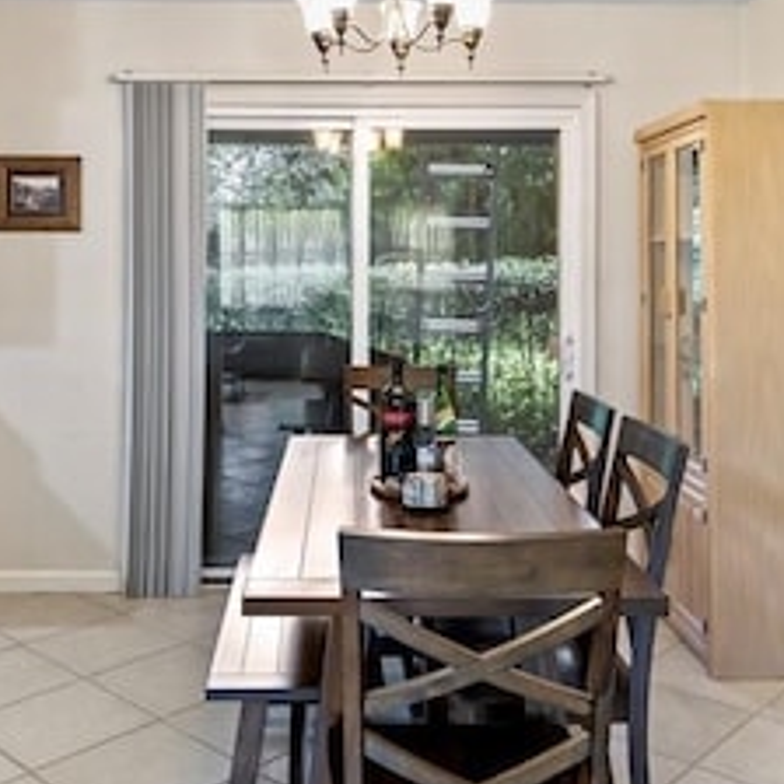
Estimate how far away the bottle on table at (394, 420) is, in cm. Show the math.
Edges: (396, 361), (396, 478)
Real span ≈ 32.2 cm
Apparent span = 478 − 361 = 117 px
Focal length ≈ 1070 px
Depth = focal length × real span ÷ apparent span = 1070 × 32.2 ÷ 117 = 294.5 cm
